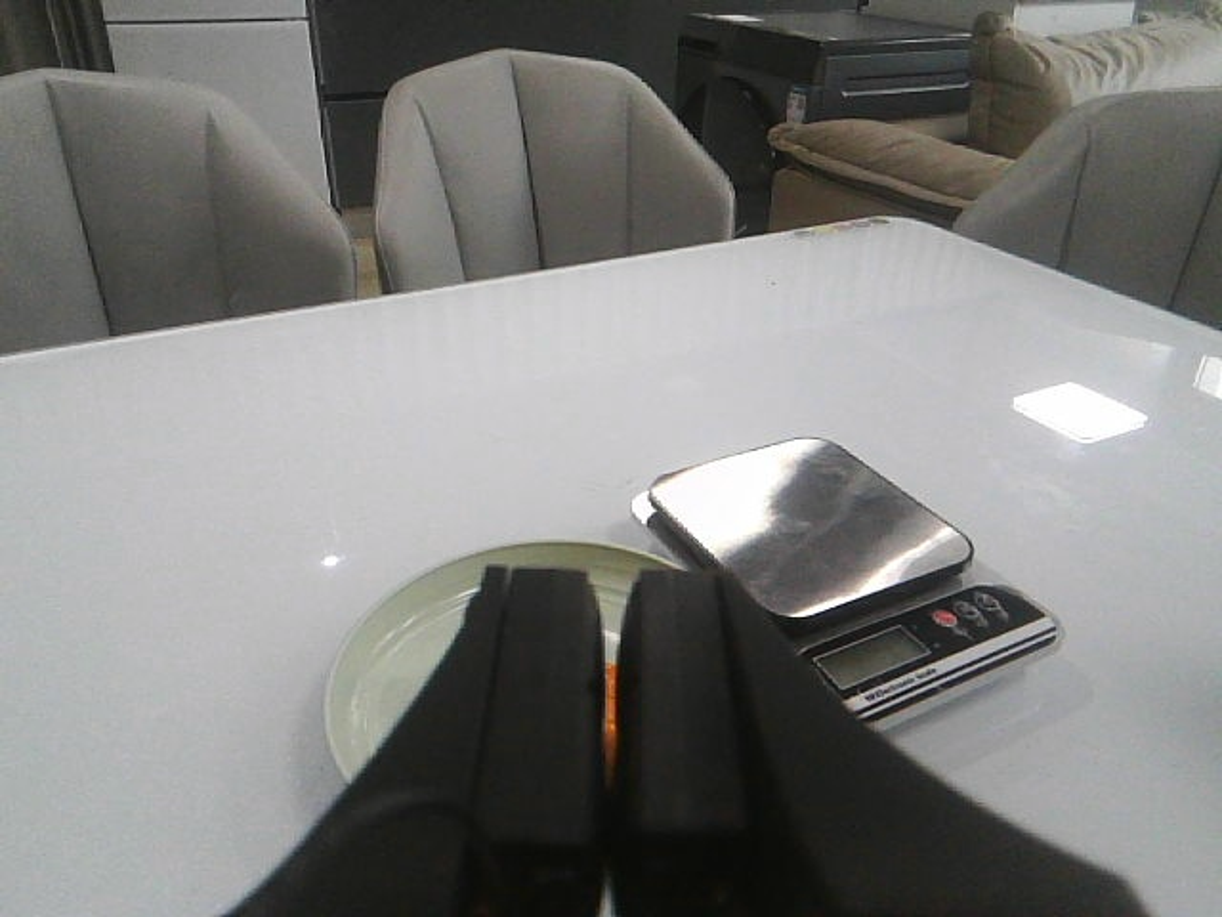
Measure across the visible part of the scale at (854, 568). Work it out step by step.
Actual size: about 19.4 cm
Edges: (724, 458), (977, 685)
Size in the image = sqrt((977 - 724)^2 + (685 - 458)^2) = 340 px
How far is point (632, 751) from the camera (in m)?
0.085
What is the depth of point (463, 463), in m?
0.637
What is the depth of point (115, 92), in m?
1.023
